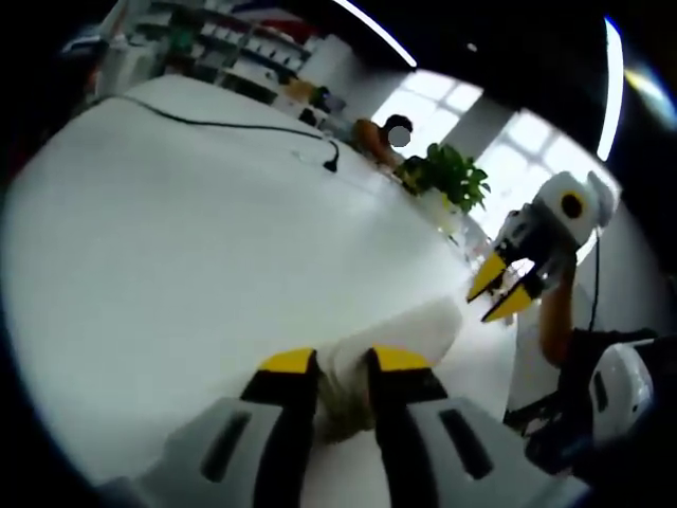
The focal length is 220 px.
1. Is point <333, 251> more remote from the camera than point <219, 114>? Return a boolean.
false
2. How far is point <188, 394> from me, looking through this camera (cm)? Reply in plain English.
The camera is 6.9 centimetres from point <188, 394>.
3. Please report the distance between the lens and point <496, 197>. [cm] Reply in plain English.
Looks like 209.0 centimetres.
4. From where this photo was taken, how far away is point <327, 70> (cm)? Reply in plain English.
I'd say 363.8 centimetres.
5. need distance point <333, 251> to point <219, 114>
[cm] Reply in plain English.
My estimate is 40.6 centimetres.
